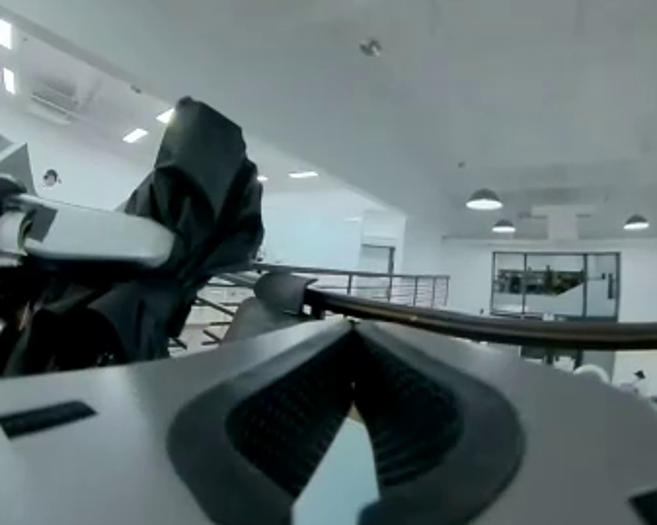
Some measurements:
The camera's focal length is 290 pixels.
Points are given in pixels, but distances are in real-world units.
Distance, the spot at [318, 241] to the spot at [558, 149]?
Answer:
approx. 4.91 meters
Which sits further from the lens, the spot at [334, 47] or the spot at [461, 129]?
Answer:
the spot at [461, 129]
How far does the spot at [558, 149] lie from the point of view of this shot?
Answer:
approx. 3.78 meters
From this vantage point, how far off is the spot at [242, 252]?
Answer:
approx. 0.21 meters
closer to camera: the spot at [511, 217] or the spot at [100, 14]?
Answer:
the spot at [100, 14]
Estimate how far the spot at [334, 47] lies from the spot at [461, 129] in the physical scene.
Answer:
approx. 2.34 meters
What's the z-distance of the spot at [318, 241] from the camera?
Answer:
approx. 6.27 meters
